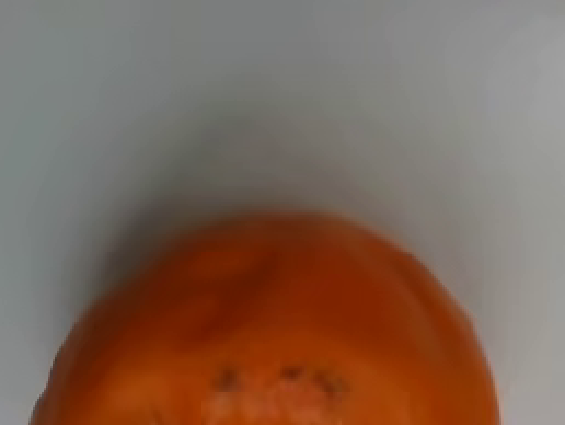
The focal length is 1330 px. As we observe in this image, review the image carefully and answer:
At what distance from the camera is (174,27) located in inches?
8.89

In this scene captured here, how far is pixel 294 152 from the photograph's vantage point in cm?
23.0

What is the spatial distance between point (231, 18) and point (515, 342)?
75mm

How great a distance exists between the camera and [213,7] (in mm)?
225

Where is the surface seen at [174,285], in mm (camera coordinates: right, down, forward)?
(-15, 10, 189)

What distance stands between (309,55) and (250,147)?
0.019 metres

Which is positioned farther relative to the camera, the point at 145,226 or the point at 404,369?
the point at 145,226

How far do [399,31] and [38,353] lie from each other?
0.085 m

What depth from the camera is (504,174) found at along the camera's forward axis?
0.230 metres

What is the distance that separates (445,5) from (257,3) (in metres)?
0.031

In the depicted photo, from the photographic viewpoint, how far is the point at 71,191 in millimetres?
232

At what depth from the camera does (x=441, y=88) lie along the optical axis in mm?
228

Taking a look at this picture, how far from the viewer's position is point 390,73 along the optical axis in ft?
0.746

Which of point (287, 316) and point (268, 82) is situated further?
point (268, 82)

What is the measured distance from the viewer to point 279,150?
9.06 inches

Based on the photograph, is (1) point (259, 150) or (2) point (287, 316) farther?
(1) point (259, 150)

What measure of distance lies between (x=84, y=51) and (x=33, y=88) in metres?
0.011

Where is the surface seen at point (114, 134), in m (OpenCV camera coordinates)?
(-0.029, -0.014, 0.230)

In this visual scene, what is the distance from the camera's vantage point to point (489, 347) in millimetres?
237

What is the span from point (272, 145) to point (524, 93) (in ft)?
0.142

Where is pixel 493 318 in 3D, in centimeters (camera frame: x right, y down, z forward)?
(3.7, 1.9, 23.6)
